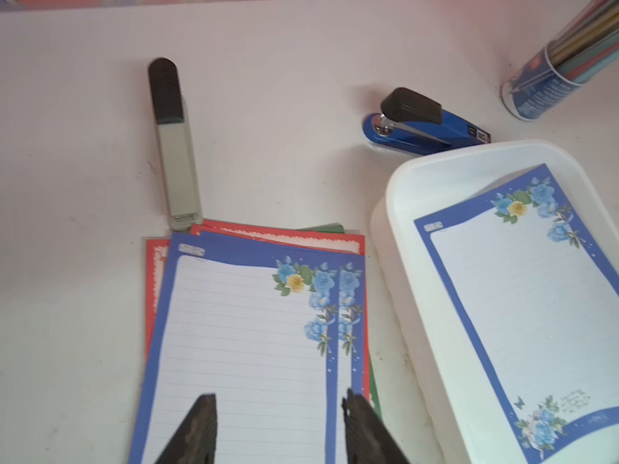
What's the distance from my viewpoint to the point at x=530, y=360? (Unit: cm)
About 37.2 cm
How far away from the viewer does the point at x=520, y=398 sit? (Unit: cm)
About 35.5 cm
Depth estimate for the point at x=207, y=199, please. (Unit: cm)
About 33.0 cm
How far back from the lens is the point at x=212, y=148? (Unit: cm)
About 34.9 cm
